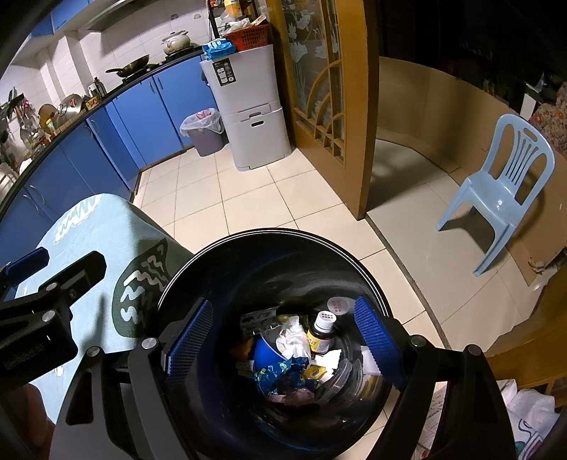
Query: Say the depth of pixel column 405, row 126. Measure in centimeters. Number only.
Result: 111.5
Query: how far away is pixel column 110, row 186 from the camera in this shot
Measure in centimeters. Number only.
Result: 105.1
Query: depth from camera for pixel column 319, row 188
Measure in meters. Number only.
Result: 1.061
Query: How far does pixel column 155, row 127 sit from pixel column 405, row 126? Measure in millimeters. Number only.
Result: 1812
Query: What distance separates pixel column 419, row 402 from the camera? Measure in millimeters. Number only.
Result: 40
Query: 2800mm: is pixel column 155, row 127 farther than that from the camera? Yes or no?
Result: No.
